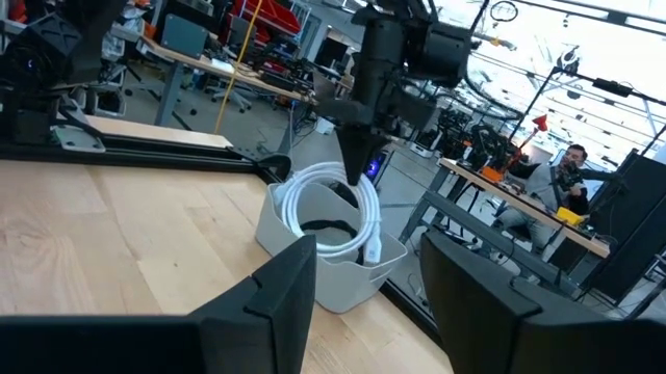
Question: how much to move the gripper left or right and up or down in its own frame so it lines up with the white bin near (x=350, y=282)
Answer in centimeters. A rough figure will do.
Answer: right 1 centimeter and down 19 centimeters

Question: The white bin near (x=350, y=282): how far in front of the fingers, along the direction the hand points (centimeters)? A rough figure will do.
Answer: 24 centimeters

